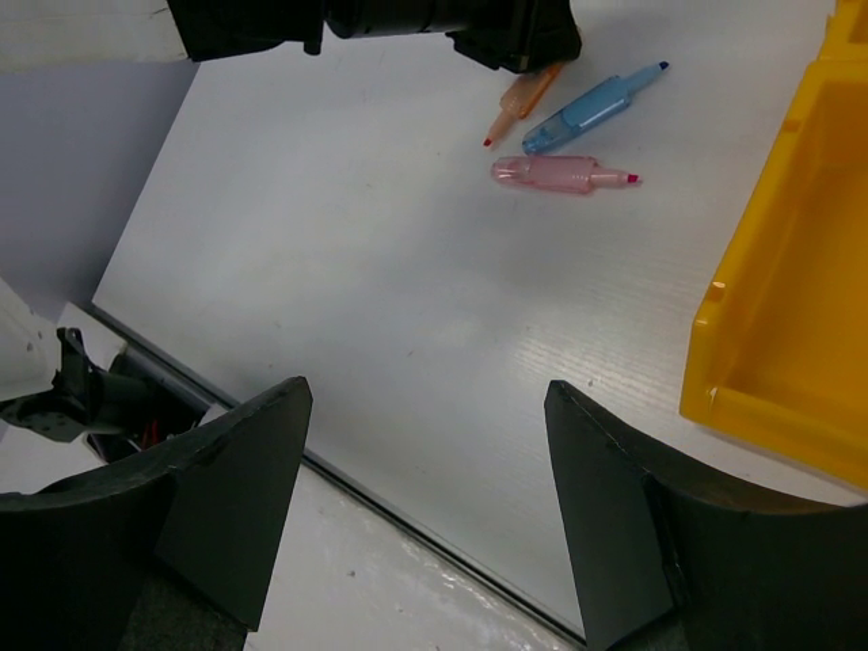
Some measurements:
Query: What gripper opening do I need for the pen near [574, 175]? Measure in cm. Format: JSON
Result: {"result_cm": 2.7}
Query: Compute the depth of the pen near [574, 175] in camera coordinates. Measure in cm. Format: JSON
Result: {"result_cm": 38.0}
